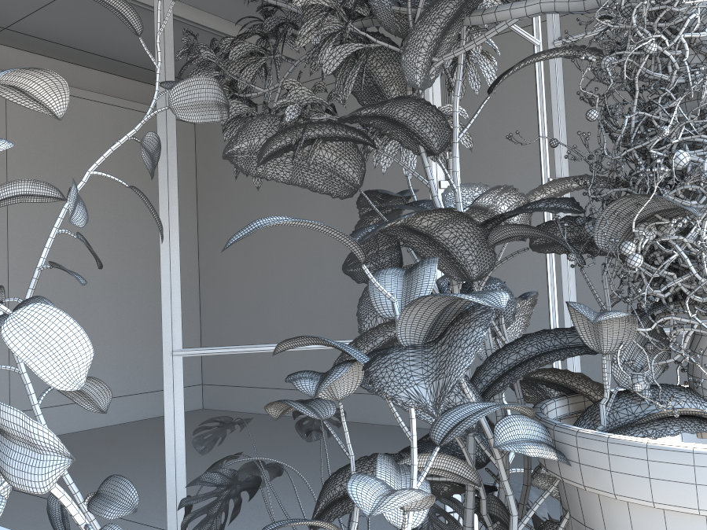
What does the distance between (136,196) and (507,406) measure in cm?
819

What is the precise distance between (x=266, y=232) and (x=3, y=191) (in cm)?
736

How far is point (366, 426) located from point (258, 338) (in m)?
1.93

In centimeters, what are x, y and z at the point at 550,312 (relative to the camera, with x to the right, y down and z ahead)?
(74, 18, 264)

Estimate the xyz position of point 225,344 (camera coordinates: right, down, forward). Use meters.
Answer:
(-1.63, 1.00, 8.83)

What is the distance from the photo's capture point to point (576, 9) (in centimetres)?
116

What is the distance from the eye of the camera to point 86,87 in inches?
336

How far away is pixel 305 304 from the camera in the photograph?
802 centimetres

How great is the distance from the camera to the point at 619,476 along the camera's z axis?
0.86 m

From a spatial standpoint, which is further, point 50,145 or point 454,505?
point 50,145

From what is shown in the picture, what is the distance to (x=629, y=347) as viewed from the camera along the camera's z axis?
1.01 metres

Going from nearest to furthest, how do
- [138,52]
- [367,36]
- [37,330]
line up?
[37,330], [367,36], [138,52]

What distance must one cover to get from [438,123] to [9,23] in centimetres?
732

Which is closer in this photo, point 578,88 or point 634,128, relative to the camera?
point 634,128

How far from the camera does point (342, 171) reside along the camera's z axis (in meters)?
1.48

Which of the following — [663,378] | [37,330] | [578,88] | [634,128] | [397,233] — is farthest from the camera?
[578,88]

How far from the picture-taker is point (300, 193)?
319 inches

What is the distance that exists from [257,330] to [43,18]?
4.12 meters

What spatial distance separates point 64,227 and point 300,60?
6.81 m

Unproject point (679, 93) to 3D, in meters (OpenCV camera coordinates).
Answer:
(0.47, -0.25, 1.01)

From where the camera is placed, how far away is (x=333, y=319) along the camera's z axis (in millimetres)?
7770

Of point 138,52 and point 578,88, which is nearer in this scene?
point 578,88

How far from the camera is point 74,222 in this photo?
0.96 metres
